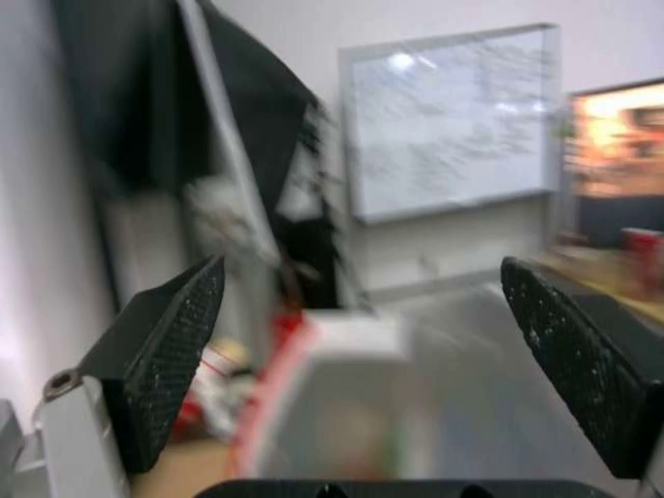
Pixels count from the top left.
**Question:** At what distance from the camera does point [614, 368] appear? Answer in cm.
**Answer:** approximately 7.5 centimetres

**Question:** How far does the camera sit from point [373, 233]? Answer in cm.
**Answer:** approximately 256.3 centimetres

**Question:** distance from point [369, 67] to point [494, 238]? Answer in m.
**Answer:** approximately 1.374 metres

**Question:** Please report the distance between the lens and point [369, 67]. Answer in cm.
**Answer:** approximately 225.0 centimetres

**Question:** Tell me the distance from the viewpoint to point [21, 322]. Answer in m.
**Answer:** approximately 0.654 metres

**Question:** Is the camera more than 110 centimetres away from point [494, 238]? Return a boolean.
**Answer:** true

